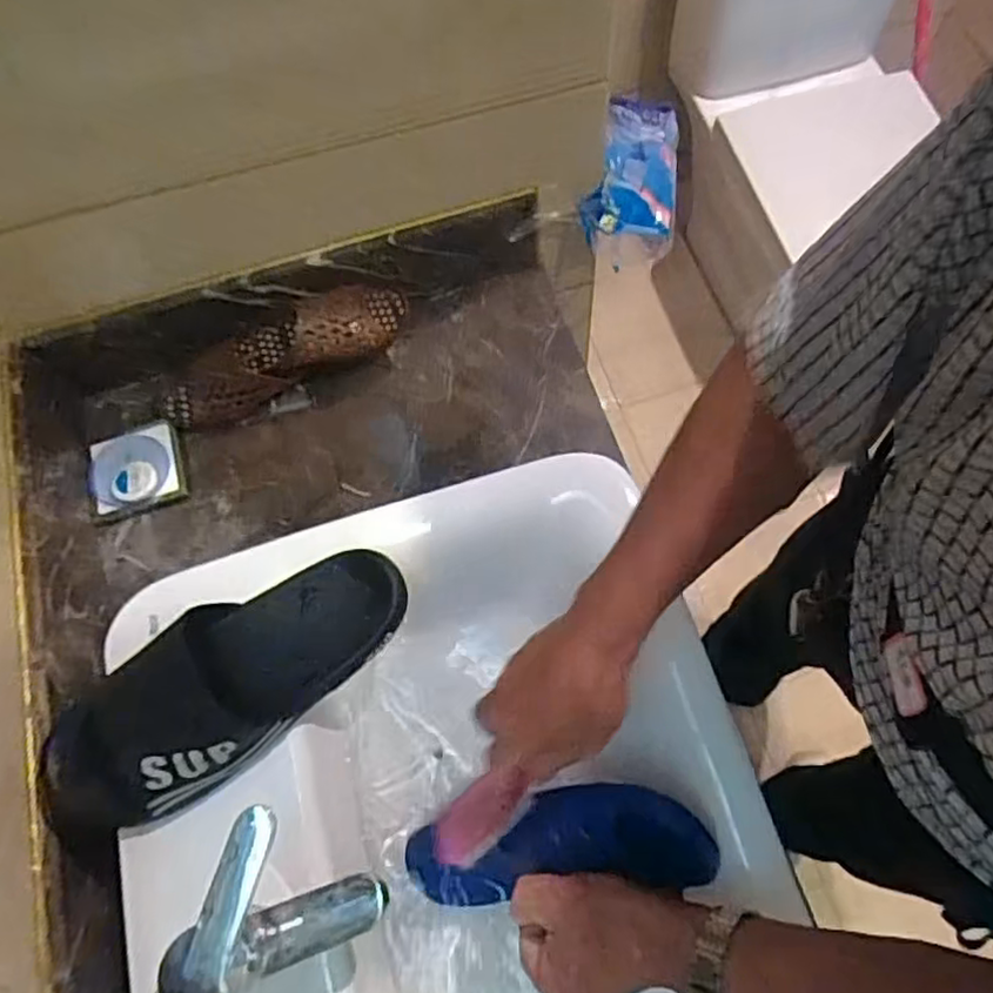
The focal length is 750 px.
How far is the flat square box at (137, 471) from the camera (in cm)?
73.3
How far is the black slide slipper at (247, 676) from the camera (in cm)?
54.0
